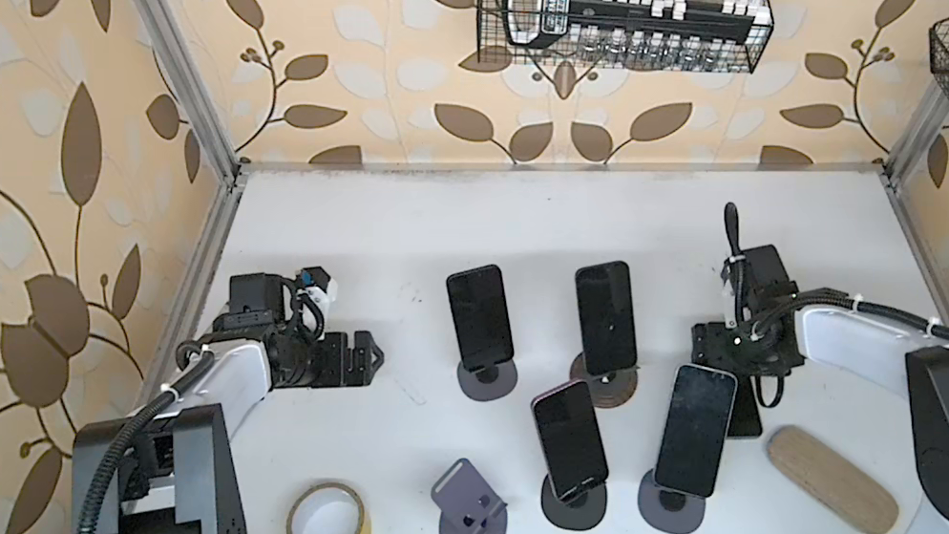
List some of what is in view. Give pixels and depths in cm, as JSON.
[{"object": "black smartphone", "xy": [698, 417], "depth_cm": 80.9}, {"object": "black smartphone", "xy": [480, 294], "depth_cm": 87.5}, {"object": "black smartphone", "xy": [603, 288], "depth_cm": 88.2}, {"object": "wooden base phone stand", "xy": [607, 390], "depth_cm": 96.4}, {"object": "black smartphone", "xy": [570, 432], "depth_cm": 76.8}]
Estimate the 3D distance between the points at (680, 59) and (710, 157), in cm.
38.6
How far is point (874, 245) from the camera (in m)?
1.13
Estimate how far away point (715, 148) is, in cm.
123.0
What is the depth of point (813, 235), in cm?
113.9
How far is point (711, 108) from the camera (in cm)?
116.7
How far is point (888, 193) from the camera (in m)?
1.20
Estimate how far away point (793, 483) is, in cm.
86.9
